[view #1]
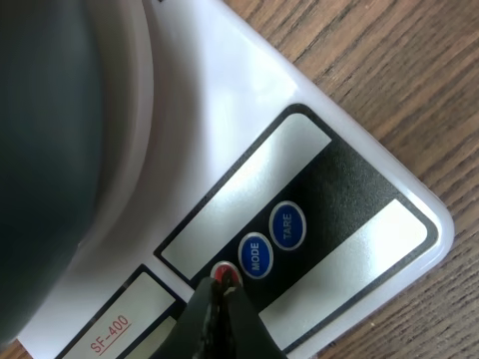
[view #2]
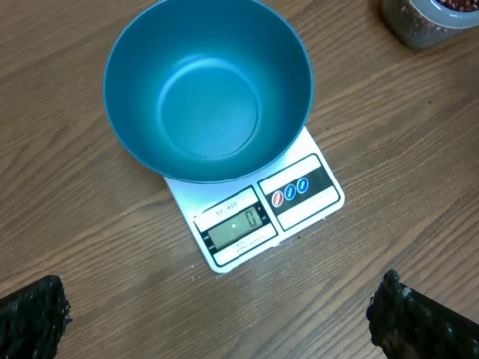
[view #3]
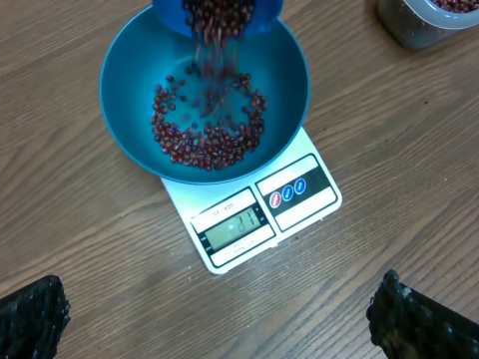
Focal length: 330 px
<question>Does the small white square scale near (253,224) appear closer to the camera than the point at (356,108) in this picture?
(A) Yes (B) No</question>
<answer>A</answer>
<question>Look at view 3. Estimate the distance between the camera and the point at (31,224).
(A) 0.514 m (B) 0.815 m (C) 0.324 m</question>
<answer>C</answer>
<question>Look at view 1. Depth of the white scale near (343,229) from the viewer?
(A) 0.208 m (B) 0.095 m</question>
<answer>B</answer>
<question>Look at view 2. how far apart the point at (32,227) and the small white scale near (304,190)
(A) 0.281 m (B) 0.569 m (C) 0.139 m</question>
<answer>A</answer>
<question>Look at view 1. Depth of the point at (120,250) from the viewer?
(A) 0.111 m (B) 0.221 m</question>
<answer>A</answer>
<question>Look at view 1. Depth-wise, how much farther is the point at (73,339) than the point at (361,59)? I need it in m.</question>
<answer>0.021 m</answer>
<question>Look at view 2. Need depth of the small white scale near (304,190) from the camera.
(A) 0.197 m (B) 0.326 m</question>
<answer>B</answer>
